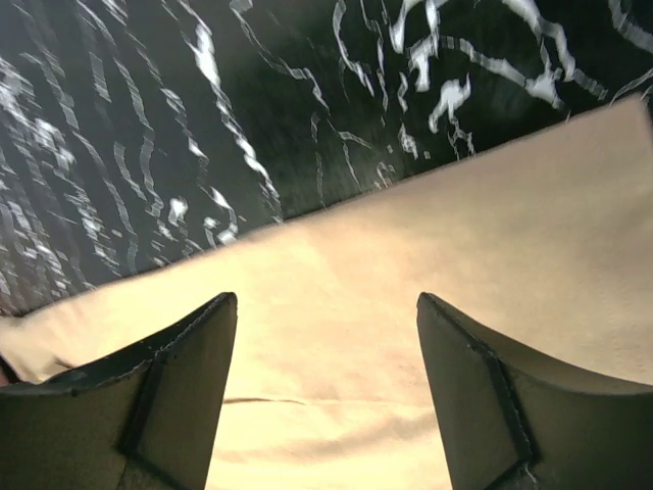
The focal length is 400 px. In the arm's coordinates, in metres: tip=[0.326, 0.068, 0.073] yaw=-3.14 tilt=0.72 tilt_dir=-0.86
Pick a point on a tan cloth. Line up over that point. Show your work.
Tan cloth: pixel (529, 234)
Going straight down, the gripper lands at: (388, 251)
Error right in the picture ≈ 0.061 m
Error up in the picture ≈ 0.018 m
Picture right, in the arm's axes = (cos(yaw), sin(yaw)) = (cos(-3.14), sin(-3.14)) = (-1.000, -0.002)
Picture up, in the arm's axes = (-sin(yaw), cos(yaw)) = (0.002, -1.000)
Move = error right * picture right + error up * picture up = 0.061 * (-1.000, -0.002) + 0.018 * (0.002, -1.000) = (-0.061, -0.018) m
Goal = tip + move = (0.326, 0.068) + (-0.061, -0.018) = (0.265, 0.050) m
Length of the move = sqrt((-0.061)^2 + (-0.018)^2) = 0.064 m
Lined up before the move (within 0.02 m)? 0.064 >= 0.02, so no
